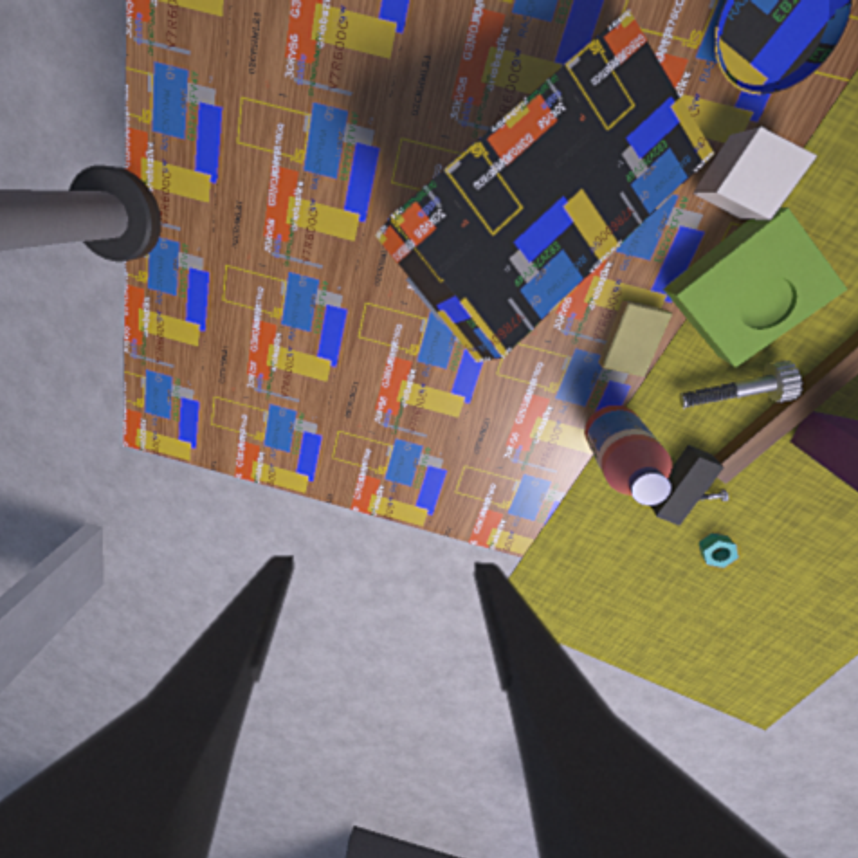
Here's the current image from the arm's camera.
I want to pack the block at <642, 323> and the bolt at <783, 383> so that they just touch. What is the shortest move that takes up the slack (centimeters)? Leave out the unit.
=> 4.0
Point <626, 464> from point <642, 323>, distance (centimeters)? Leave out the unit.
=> 13.7
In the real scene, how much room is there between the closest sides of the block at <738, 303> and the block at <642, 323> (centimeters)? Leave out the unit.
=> 0.8
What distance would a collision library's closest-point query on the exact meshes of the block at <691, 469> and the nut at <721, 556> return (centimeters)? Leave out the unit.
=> 5.6
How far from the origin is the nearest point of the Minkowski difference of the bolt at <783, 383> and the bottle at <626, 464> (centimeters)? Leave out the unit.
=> 3.8
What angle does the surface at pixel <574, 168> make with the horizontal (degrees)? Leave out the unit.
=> 31
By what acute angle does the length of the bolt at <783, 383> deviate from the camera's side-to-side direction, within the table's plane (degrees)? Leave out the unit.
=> 14
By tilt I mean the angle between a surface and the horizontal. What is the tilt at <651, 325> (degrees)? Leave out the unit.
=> 0
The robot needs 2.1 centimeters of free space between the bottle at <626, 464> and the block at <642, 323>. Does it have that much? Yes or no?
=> yes
